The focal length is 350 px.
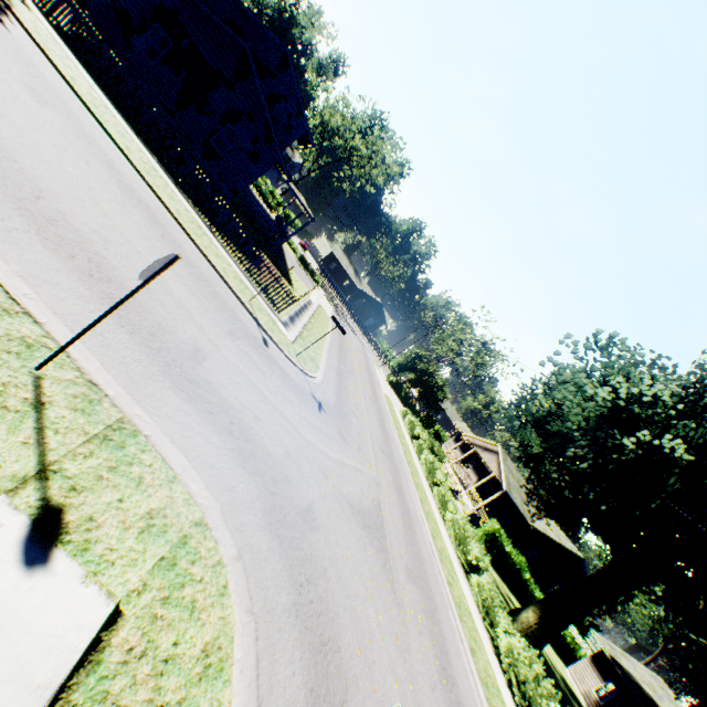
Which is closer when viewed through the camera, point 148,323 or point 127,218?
point 148,323

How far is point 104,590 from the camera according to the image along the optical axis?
11.7 feet

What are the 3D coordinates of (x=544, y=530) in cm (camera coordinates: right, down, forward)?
(1754, 1632, 3253)

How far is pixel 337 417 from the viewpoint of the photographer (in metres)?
15.5

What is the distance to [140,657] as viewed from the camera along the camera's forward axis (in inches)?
137

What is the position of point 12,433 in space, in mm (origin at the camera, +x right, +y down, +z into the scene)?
(-3576, 840, 3709)

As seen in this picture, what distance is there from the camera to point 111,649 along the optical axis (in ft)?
10.9

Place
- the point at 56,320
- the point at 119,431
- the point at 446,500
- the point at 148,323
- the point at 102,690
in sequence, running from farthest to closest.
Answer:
the point at 446,500 > the point at 148,323 > the point at 56,320 > the point at 119,431 > the point at 102,690

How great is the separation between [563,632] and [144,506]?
40.8 m

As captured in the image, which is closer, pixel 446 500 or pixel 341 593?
pixel 341 593

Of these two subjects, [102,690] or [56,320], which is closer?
[102,690]

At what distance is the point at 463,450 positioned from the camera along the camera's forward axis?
48438mm

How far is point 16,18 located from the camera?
11391mm

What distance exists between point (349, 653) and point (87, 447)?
572 cm

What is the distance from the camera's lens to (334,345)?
2777 cm

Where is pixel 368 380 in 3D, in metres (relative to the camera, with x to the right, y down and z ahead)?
(1.38, 2.50, 32.59)

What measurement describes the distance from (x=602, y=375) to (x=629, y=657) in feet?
88.1

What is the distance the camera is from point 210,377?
8164 mm

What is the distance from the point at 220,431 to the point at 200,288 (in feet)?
18.3

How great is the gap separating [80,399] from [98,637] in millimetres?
2760

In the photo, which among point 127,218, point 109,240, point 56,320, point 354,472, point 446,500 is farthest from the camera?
point 446,500

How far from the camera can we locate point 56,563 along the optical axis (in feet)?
11.0

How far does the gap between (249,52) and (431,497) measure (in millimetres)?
27758
